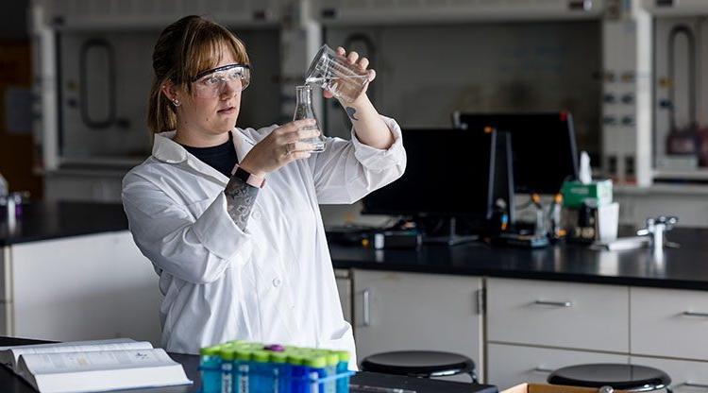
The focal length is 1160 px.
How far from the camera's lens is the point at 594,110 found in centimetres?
658

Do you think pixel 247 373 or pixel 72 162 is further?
pixel 72 162

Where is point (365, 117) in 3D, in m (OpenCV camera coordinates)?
(0.02, -0.16, 2.41)

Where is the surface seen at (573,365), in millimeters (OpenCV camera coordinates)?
(649, 498, 3441)

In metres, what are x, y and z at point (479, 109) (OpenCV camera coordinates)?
(0.74, -0.51, 6.86)

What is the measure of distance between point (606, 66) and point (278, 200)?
3.94 meters

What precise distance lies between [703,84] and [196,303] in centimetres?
450

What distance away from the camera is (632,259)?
371cm

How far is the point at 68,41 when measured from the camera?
811 centimetres

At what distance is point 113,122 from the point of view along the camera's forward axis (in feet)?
26.7

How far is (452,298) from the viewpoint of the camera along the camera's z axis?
3635 millimetres

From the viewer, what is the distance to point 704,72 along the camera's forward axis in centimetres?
621

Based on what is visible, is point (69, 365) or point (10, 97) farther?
point (10, 97)

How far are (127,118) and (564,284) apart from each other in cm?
522

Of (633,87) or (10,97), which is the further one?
(10,97)

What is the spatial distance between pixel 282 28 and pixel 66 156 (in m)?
2.03

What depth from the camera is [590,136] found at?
6609 mm

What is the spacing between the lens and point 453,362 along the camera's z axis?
3.29 meters

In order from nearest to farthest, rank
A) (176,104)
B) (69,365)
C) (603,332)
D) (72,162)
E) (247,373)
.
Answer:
(247,373) < (69,365) < (176,104) < (603,332) < (72,162)

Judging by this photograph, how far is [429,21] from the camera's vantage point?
21.7 ft

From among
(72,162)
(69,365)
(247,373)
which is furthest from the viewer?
(72,162)

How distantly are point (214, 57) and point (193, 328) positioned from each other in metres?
0.56

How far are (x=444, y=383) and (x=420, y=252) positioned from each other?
1885mm
